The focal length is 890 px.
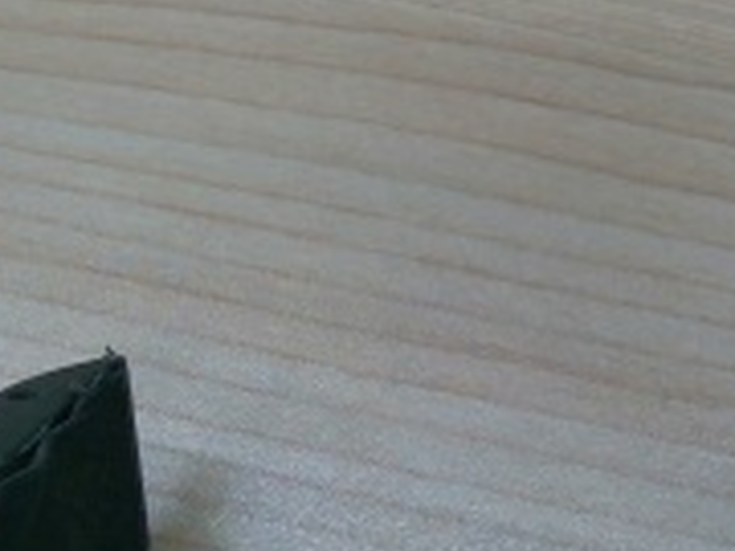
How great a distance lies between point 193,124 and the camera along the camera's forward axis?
0.13 m

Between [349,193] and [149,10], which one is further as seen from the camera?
[149,10]

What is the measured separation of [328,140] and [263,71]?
0.054ft

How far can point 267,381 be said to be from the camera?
0.362ft

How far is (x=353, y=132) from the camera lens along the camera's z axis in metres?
0.13

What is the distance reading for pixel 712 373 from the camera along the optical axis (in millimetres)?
105

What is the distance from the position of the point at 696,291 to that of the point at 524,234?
2.3 cm

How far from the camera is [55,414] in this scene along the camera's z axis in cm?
7.7

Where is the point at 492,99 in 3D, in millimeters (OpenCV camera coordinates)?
(18, -25, 128)

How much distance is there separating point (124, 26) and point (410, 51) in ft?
0.14

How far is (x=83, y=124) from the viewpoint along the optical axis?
0.13 metres

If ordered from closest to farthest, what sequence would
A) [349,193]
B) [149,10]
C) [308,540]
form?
[308,540] < [349,193] < [149,10]

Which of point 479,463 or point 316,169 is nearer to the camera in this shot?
point 479,463

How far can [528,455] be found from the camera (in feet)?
0.34

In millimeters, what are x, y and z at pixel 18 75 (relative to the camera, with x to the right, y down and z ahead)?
(-50, -29, 139)

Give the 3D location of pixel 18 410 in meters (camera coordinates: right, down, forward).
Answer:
(-0.029, 0.011, 0.078)

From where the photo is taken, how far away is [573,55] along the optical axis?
131mm

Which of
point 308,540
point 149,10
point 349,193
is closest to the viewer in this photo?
point 308,540

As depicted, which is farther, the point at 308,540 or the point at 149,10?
the point at 149,10

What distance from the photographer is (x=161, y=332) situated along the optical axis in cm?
11.4

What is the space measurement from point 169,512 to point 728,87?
95 millimetres

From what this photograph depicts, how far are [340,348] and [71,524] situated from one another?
0.141ft

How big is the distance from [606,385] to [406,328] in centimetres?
2.6
